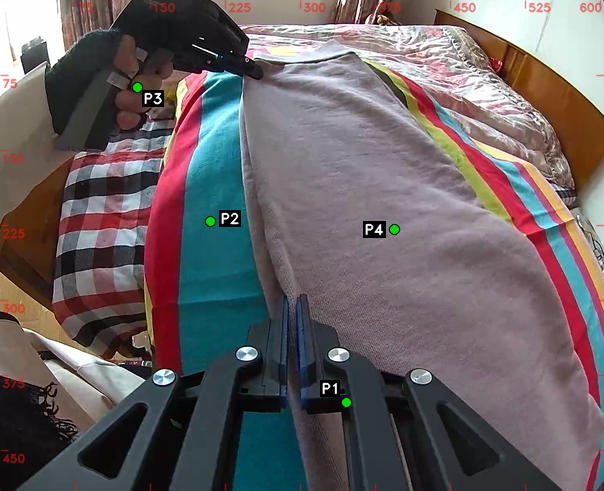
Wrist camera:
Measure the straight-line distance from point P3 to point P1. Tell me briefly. About 9.2 inches.
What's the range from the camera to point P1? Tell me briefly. About 2.6 inches from the camera.
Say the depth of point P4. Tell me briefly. Close to 6.7 inches.
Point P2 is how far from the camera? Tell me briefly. About 7.1 inches.
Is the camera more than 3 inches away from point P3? Yes
